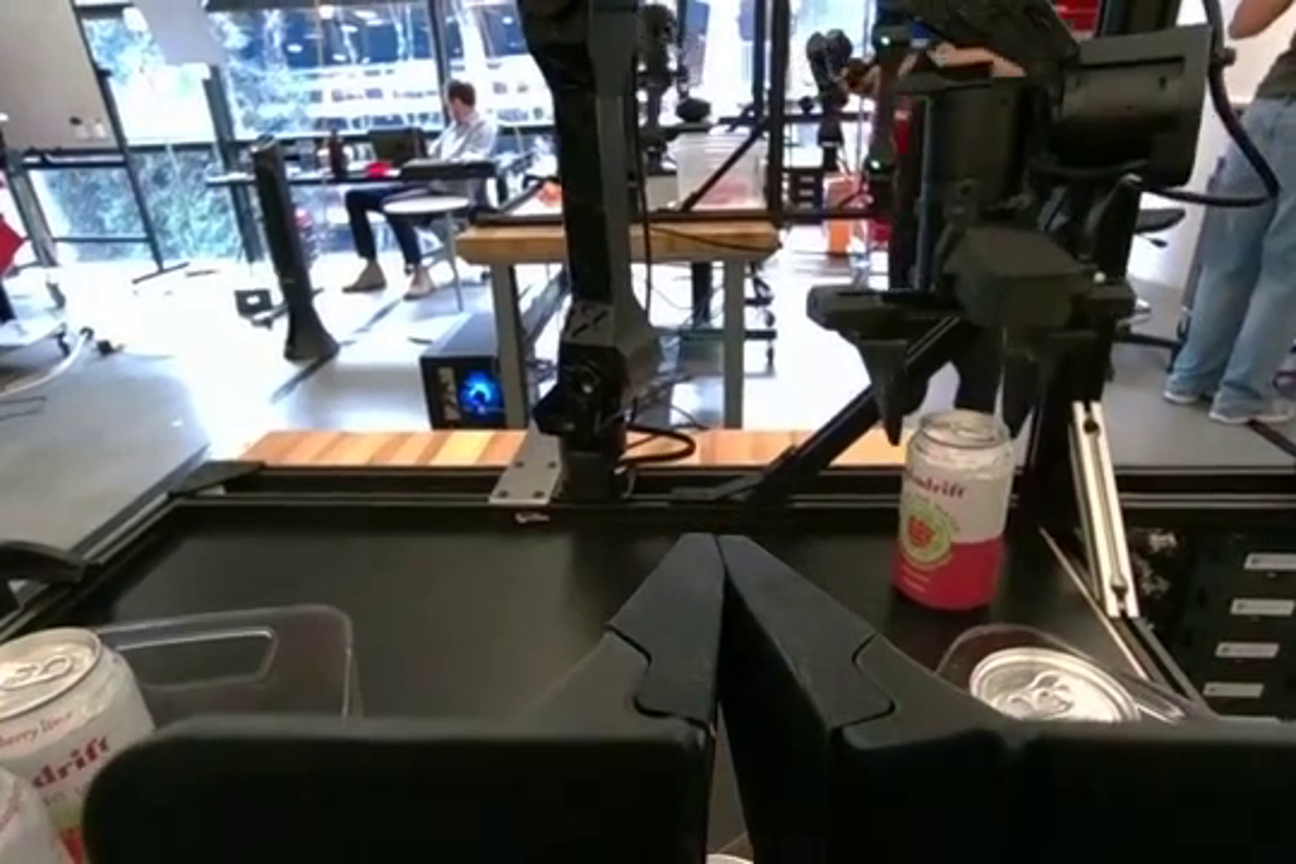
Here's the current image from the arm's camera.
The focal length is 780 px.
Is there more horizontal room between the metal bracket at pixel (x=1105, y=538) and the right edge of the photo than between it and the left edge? No.
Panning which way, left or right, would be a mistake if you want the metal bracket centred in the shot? Left.
